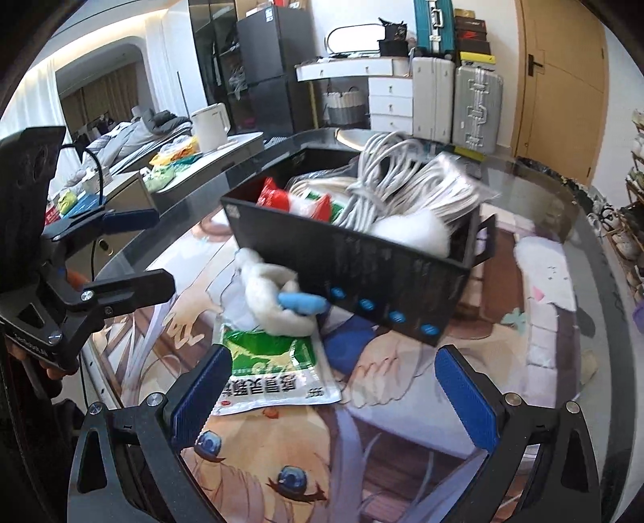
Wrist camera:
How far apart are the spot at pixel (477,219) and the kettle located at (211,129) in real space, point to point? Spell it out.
One hundred eighteen centimetres.

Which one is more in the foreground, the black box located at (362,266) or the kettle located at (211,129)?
The black box.

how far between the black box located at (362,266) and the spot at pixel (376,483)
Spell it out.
Twelve centimetres.

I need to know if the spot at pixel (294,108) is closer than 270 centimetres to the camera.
Yes.

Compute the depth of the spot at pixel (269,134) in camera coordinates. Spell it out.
Two hundred seventeen centimetres.

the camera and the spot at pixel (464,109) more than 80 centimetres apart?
Yes.

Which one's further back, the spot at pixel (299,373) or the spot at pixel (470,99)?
The spot at pixel (470,99).

